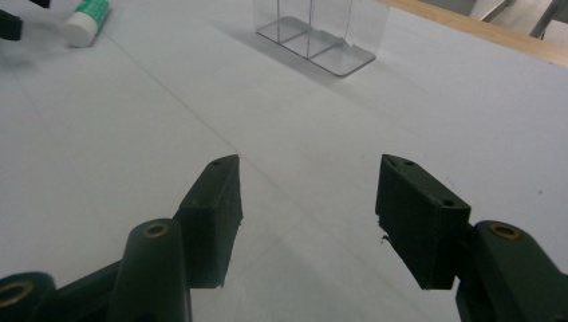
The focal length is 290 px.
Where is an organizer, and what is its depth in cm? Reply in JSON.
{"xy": [328, 30], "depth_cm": 25.9}
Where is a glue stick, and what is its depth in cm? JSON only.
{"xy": [79, 30], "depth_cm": 29.8}
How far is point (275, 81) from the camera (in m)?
0.266
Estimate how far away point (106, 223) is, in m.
0.173
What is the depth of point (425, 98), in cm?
25.0
